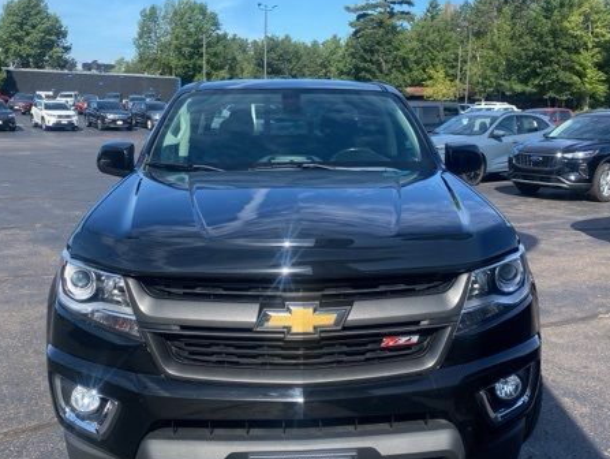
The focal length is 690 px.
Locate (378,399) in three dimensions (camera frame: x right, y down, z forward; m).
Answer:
(0.25, 0.57, 2.33)

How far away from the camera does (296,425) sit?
2.34 meters

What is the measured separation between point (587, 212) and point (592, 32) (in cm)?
4425

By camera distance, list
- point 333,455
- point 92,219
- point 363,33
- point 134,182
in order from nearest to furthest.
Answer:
point 333,455
point 92,219
point 134,182
point 363,33

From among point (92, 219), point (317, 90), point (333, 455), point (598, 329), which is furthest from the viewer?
point (598, 329)

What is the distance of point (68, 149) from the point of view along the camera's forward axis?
2648cm

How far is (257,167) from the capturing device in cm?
366

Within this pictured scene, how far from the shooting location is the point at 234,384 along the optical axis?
2.34 meters

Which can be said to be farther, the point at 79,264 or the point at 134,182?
the point at 134,182

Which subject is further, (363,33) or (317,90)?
(363,33)

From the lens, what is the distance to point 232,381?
234 cm

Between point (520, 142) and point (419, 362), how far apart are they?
14725 millimetres

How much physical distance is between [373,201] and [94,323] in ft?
4.01

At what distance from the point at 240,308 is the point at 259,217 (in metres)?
0.46

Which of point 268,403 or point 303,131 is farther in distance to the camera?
point 303,131

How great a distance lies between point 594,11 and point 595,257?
48504mm

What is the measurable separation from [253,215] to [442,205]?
829mm

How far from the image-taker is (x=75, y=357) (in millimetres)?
2509

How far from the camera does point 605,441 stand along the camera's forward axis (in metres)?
3.54

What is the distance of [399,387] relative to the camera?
7.72ft

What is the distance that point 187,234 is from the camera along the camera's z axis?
8.42ft

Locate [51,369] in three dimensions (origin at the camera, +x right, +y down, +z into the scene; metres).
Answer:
(-0.94, 0.52, 2.59)

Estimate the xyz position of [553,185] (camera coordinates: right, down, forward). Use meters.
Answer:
(4.72, -0.85, 13.05)
